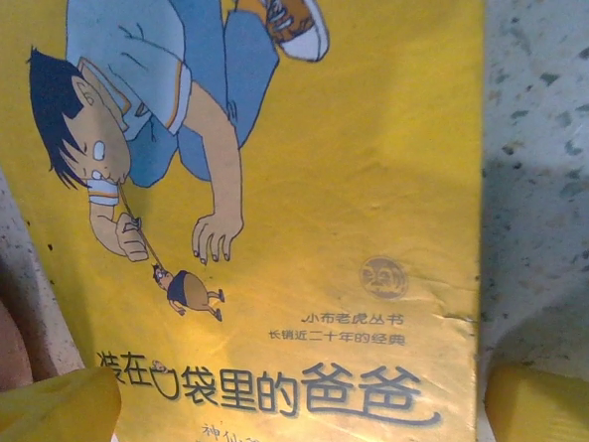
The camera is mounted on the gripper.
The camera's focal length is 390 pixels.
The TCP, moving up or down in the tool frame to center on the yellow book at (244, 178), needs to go 4.6 centimeters up.
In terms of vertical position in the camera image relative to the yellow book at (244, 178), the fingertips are further down.
